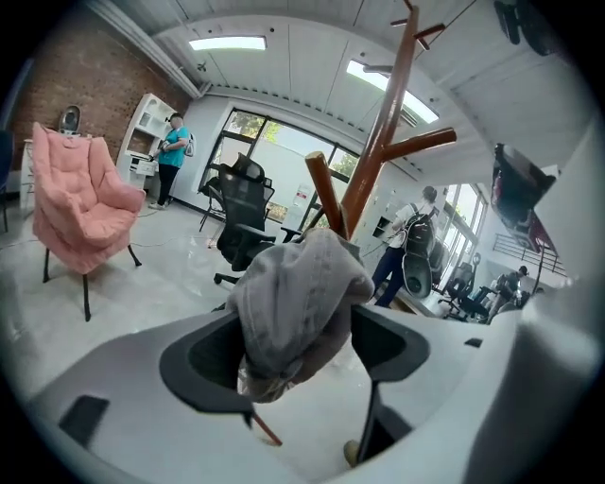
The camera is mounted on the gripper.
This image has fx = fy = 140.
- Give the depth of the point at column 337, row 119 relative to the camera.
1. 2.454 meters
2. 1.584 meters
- 1.
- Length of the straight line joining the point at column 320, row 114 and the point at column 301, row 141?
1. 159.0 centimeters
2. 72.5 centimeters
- 2.
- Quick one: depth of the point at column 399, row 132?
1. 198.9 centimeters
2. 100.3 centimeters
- 1.
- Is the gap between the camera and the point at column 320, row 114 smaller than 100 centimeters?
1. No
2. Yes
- 1.
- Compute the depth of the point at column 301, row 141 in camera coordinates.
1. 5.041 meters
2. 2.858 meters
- 2.
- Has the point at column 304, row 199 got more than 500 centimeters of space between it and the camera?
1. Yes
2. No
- 2.
